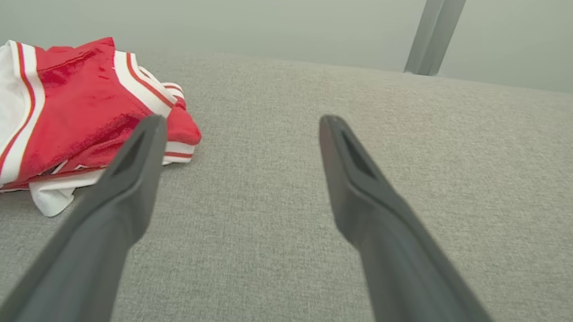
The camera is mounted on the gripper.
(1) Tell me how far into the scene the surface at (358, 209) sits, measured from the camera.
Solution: 84 mm
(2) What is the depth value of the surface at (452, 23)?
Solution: 793 mm
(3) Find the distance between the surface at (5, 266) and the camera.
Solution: 218 mm
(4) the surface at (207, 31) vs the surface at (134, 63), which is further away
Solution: The surface at (207, 31)
